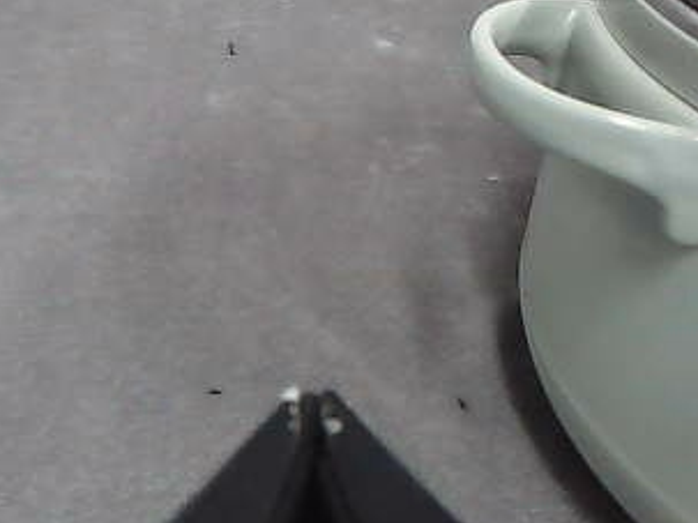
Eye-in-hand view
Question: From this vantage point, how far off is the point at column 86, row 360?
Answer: 0.313 metres.

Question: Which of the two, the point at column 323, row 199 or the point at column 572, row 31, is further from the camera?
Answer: The point at column 323, row 199.

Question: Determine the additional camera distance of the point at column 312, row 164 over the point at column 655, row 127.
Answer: 0.215 metres.

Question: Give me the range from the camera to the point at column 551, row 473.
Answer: 0.288 metres.

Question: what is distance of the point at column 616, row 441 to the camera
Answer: 0.256 metres.

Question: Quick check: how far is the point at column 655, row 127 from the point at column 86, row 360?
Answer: 0.185 metres.

